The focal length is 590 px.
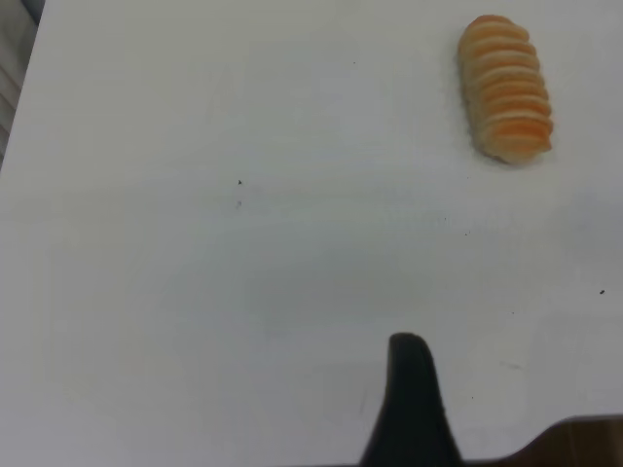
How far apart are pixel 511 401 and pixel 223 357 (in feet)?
0.670

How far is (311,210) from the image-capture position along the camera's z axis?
0.487 meters

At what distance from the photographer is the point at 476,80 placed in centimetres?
50.5

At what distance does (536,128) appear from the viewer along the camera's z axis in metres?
0.471

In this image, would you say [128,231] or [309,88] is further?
[309,88]

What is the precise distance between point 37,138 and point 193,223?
0.169 m

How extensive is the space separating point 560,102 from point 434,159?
12.9cm

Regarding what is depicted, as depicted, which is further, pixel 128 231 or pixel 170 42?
pixel 170 42

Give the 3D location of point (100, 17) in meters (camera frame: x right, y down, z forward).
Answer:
(-0.217, -0.223, 0.601)

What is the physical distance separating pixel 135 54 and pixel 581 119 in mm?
412

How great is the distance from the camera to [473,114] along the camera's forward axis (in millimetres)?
508

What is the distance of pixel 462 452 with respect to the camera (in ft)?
1.311

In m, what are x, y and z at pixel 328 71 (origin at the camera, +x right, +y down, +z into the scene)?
(0.010, -0.158, 0.557)

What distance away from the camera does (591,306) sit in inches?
17.38

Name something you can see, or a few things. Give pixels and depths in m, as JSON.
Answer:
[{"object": "bread", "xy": [507, 89], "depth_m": 0.485}]

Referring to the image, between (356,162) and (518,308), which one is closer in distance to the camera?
(518,308)

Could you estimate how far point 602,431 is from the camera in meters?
0.403

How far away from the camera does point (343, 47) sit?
0.571 metres
